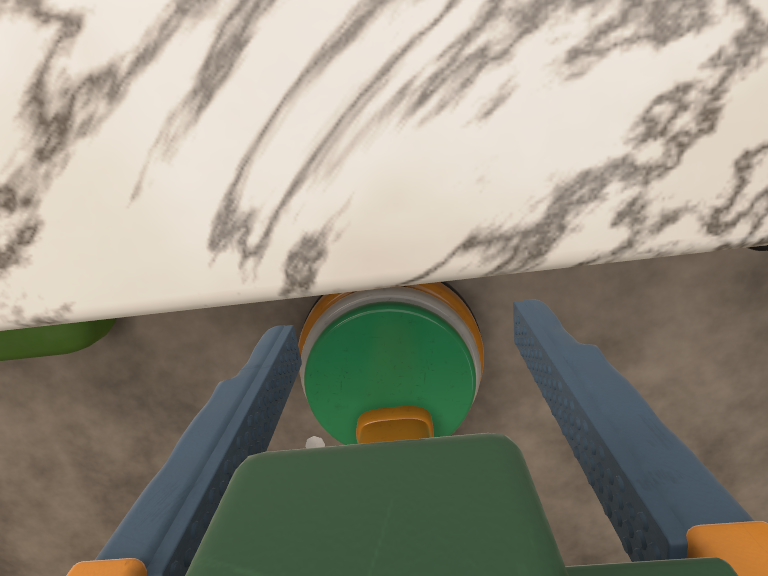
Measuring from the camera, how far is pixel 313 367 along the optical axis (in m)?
0.89

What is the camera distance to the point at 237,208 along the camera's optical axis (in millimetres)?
218

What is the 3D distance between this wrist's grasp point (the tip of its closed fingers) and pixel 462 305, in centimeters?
80.3

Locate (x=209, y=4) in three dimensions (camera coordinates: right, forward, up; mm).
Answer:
(-74, 190, 121)

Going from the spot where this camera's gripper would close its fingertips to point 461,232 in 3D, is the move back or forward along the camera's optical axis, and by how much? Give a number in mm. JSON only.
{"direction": "forward", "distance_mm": 51}

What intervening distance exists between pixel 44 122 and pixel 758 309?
4.362ft

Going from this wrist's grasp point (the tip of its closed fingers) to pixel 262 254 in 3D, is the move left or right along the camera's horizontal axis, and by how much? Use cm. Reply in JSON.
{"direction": "left", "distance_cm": 6.9}

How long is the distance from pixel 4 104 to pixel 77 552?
1618 millimetres

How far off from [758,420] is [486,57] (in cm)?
137.6

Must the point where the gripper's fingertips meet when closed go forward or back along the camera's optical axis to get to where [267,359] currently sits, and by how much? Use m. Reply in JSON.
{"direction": "back", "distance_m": 0.025}

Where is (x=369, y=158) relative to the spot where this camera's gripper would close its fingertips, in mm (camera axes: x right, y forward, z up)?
(-14, 41, 78)

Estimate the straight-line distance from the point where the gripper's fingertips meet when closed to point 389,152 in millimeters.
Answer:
90

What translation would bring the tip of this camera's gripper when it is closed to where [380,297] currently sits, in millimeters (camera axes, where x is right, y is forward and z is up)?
(-14, 718, -2)

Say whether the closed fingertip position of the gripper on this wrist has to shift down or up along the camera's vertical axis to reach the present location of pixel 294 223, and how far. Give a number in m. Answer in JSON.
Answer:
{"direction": "up", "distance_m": 0.049}

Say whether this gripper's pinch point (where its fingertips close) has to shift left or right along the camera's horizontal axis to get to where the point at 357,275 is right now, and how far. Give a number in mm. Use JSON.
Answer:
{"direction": "left", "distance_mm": 21}

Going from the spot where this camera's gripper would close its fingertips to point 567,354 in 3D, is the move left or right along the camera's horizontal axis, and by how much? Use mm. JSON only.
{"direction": "right", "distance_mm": 42}

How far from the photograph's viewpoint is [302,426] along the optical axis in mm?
1176

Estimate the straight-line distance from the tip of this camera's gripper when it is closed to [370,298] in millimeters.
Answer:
720

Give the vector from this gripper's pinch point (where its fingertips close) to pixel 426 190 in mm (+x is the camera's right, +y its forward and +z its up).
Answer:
(13, 45, 63)

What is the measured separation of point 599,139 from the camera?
0.20 m
